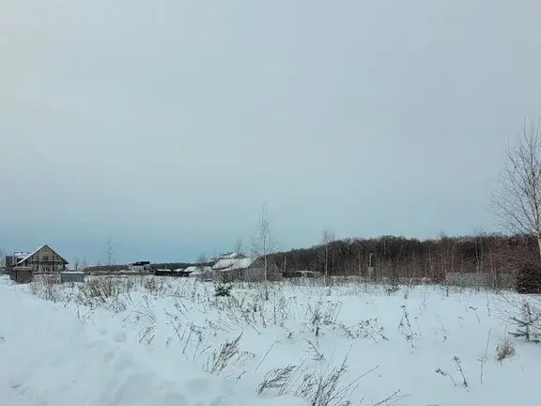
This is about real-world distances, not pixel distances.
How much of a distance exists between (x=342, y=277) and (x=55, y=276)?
2610cm

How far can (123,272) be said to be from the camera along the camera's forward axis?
124ft

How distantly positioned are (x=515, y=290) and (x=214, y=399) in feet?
53.3

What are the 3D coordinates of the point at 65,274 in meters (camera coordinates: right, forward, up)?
(-22.04, 40.85, -7.88)

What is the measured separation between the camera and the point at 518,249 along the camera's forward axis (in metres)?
11.8

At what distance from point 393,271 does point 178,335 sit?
29.2m

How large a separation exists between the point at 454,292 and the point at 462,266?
17.8 meters

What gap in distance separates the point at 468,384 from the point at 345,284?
21.3m

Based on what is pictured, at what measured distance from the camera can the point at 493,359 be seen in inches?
315

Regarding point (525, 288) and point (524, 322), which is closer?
point (524, 322)

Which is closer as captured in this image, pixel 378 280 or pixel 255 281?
pixel 255 281

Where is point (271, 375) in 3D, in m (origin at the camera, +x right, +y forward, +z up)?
(0.01, 5.61, -2.60)

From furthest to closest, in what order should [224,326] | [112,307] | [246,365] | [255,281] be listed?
1. [255,281]
2. [112,307]
3. [224,326]
4. [246,365]

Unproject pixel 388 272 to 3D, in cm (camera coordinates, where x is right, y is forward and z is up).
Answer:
(992, 3354, -610)

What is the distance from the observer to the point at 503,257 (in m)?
14.4

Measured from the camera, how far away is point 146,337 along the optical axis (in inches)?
297

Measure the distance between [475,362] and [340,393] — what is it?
405 cm

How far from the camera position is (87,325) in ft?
27.6

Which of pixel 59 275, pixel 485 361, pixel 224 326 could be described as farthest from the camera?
pixel 59 275

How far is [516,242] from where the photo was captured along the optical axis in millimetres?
12628

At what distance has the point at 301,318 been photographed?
11.8 m

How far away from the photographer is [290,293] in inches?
771

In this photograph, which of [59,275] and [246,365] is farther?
[59,275]
